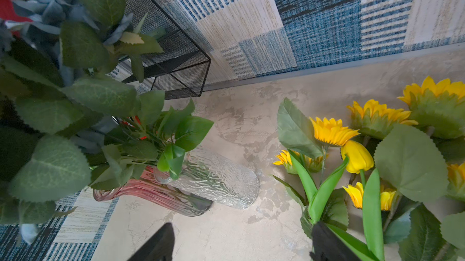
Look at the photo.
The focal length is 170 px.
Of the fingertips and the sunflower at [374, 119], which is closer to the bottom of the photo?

the fingertips

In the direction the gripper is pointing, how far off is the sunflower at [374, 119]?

around 7 in

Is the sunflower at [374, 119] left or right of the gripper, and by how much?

right: 8 in

